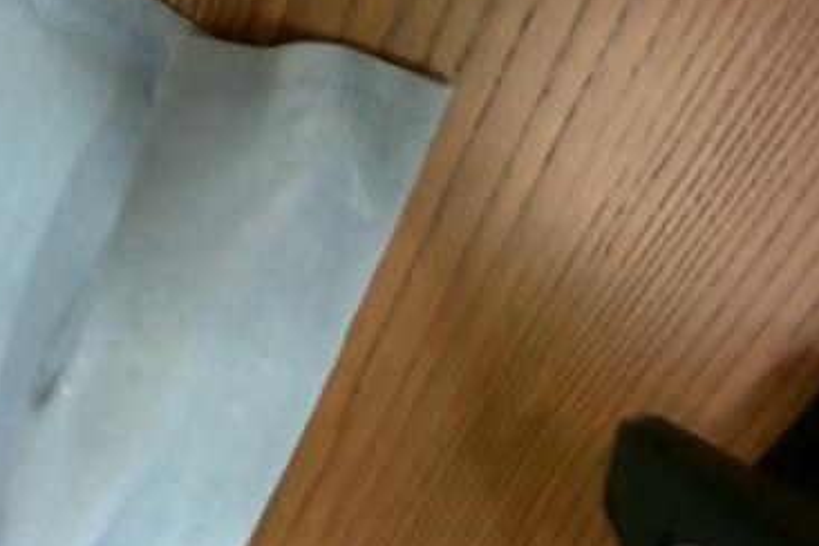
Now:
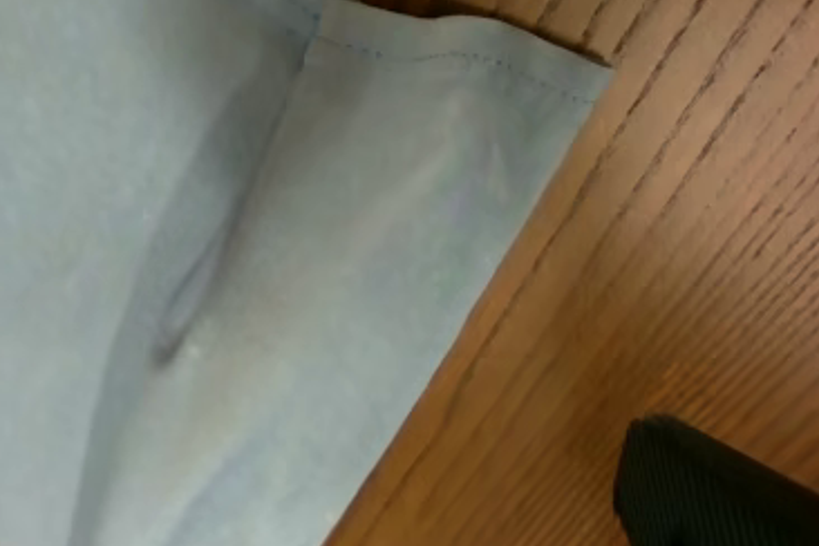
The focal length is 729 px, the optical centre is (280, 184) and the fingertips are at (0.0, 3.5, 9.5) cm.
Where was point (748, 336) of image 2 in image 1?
[609, 330]
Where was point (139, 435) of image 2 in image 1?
[26, 479]
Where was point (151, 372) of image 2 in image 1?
[31, 414]
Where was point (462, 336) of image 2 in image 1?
[344, 352]
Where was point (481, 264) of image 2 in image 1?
[353, 281]
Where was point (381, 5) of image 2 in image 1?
[228, 37]
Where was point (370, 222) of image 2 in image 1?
[240, 248]
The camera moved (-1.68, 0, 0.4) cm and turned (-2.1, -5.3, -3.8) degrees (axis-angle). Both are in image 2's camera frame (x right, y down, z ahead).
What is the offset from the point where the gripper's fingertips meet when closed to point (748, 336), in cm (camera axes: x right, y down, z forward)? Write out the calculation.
Same point in image 1: (609, 330)
Lens distortion: small
With the camera's turn undone = (609, 330) rotated by (2.1, 5.3, 3.8) degrees = (681, 333)
Shift in x = 681 - 748 = -67 px
Pixels from centre = 681 - 280 = 401 px
Depth = (focal length * move right - pixels from centre * move ahead) / shift = (729 * (-1.68) - 401 * 0.4) / (-67) = (-1224.72 - 160.4) / (-67) = -1385.12 / (-67) = 20.7 cm
Right of the camera ~ 13.5 cm
Down from the camera ~ 4.4 cm
Offset = (right, down, depth) - fingertips = (13.5, 4.4, 20.7) - (0.0, 3.5, 9.5) = (13.5, 0.9, 11.2) cm
Between the fingers? no
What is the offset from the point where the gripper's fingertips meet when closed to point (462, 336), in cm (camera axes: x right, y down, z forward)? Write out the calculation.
Same point in image 1: (344, 352)
Lens distortion: small
With the camera's turn undone = (344, 352) rotated by (2.1, 5.3, 3.8) degrees = (401, 332)
Shift in x = 401 - 462 = -61 px
Pixels from centre = 401 - 280 = 121 px
Depth = (focal length * move right - pixels from centre * move ahead) / shift = (729 * (-1.68) - 121 * 0.4) / (-61) = (-1224.72 - 48.4) / (-61) = -1273.12 / (-61) = 20.9 cm
Right of the camera = (x - centre x) * depth / focal length = (462 - 280) * 20.9 / 729 = 5.2 cm
Down from the camera = (y - centre y) * depth / focal length = (336 - 184) * 20.9 / 729 = 4.4 cm
Offset = (right, down, depth) - fingertips = (5.2, 4.4, 20.9) - (0.0, 3.5, 9.5) = (5.2, 0.9, 11.4) cm
Between the fingers? no
